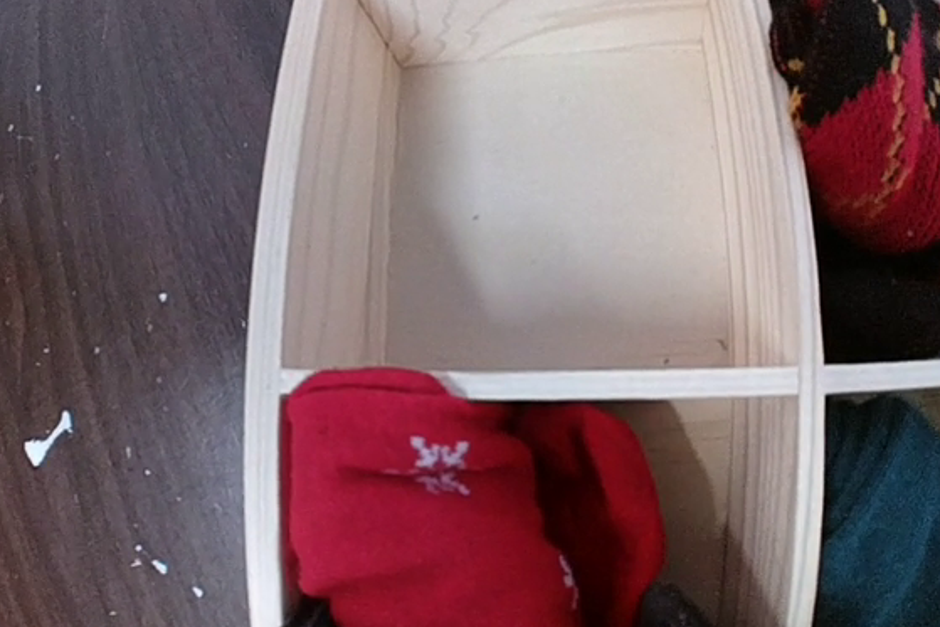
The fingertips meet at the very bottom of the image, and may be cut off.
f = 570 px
Determine if the wooden tray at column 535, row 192 is positioned left of the end effector. Answer: No.
How much up or down, in tool terms, separates the jaws' aim from the red sock at column 416, row 520 (mm)? A rough figure will do. Answer: Up 30 mm.
What is the lateral distance, with direction, from the gripper tips to the red sock at column 416, row 520 (mm)? A rough figure will do. Answer: Left 11 mm.
What's the z-distance of the red sock at column 416, row 520 from the camera (mm)? A rough figure will do. Answer: 77 mm.
To aim straight at the wooden tray, how far up or down in the gripper's frame should the gripper travel (mm)? A rough figure will do. Answer: Up 60 mm.
